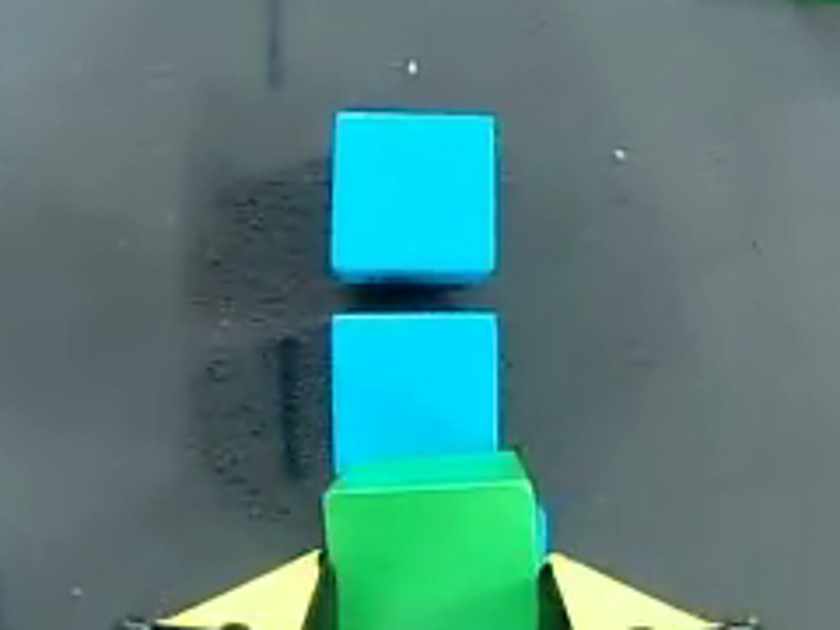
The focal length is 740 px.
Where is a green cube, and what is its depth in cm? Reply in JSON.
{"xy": [428, 533], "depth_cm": 10.1}
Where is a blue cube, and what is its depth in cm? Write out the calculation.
Location: (414, 173)
Edge pixels: (413, 113), (413, 281)
Size in pixels = 281 - 113 = 168 px
Physical size ≈ 3.2 cm
Distance from the camera = focal length · physical size / size in pixels = 740 · 3.2 / 168 = 14.1 cm
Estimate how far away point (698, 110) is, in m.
0.17
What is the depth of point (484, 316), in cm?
13.3
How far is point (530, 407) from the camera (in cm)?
16.2
